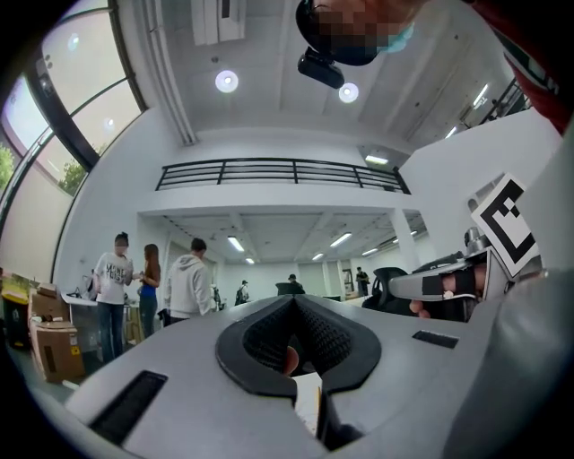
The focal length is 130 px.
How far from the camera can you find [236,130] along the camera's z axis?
2.95 meters

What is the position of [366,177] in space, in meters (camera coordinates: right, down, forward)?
(1.794, -1.205, 2.853)

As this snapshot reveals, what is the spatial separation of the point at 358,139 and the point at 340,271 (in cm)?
608.6

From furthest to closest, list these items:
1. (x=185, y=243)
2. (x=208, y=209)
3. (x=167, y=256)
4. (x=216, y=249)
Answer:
(x=216, y=249) > (x=185, y=243) > (x=167, y=256) > (x=208, y=209)

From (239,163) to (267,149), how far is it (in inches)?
33.25

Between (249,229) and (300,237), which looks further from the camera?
(300,237)

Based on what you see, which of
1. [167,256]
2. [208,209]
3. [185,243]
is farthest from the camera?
[185,243]

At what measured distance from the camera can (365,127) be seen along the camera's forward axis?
3.85 m

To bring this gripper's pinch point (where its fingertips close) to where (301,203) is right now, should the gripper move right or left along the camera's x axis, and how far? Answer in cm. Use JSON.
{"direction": "right", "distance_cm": 17.3}

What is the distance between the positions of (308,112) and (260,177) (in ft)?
10.95

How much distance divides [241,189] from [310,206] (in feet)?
3.88

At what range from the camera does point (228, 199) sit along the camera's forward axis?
2.02 metres

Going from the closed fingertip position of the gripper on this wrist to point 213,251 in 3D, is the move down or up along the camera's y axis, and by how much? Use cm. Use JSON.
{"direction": "down", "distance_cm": 88.6}

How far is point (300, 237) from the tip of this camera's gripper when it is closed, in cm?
402.4

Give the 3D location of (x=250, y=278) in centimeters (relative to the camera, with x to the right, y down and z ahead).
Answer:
(-189.7, 237.2, 607.7)

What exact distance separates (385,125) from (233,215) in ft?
20.82

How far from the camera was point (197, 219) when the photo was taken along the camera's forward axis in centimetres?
271.3

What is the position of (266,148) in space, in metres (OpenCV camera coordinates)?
(-0.580, -1.966, 2.995)

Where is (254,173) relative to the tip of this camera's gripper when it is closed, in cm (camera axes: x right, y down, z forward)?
(-74.1, -117.2, 246.1)

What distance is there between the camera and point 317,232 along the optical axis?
382.9cm

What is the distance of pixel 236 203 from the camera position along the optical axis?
79.42 inches

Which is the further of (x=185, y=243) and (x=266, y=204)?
(x=185, y=243)

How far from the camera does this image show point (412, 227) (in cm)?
387.8

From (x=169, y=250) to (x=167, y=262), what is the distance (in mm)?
290

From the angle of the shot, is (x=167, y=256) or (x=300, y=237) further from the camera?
(x=300, y=237)

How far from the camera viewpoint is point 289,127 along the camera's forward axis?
313.6cm

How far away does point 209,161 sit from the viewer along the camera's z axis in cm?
247.5
